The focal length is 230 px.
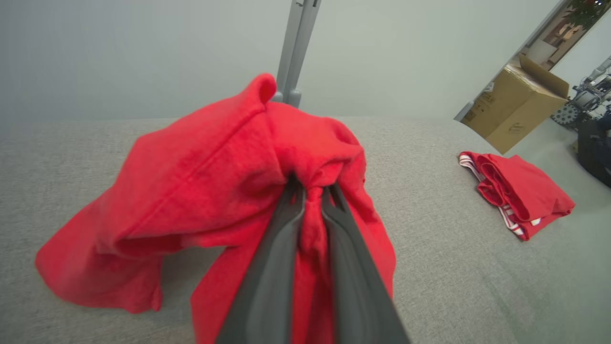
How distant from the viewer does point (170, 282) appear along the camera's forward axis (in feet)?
0.561

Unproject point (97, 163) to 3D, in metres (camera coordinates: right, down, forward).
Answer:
(-0.200, 0.001, 0.215)

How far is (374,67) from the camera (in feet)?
2.185

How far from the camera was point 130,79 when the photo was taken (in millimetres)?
457

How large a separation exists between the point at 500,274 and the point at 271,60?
578mm

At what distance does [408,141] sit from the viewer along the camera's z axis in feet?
1.311

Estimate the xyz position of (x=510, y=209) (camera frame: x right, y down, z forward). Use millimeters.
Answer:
(303, 68, 331)

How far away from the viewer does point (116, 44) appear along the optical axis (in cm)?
39.8

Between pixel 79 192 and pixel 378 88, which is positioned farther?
pixel 378 88

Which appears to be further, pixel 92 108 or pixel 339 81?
pixel 339 81

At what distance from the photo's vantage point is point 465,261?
0.862ft

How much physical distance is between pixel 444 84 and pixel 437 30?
24.2 centimetres

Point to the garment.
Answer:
(190, 191)

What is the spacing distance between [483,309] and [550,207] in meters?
0.252

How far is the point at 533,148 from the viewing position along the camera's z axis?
1.382 metres

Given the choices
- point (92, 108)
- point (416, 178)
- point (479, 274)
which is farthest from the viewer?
point (92, 108)

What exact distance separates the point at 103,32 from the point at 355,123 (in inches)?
17.96

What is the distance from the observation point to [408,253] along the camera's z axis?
9.73 inches

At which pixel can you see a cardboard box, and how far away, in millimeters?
(513, 108), 880 millimeters
